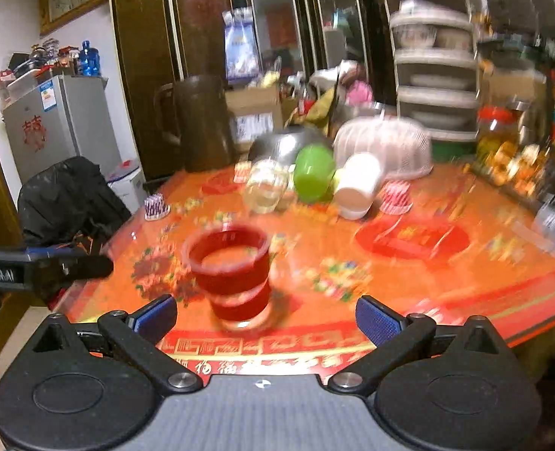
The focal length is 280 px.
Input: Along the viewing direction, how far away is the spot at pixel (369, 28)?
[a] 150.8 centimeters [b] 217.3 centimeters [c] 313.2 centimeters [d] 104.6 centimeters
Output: [d]
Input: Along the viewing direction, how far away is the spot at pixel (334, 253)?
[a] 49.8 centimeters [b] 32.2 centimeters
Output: [b]
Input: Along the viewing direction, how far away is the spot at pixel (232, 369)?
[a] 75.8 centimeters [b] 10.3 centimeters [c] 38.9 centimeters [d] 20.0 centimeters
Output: [d]
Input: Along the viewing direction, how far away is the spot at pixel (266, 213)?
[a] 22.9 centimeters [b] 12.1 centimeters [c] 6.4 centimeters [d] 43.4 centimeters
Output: [d]
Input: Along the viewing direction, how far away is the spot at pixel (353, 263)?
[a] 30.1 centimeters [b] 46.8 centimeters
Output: [a]
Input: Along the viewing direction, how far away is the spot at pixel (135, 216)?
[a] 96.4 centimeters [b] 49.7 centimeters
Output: [b]
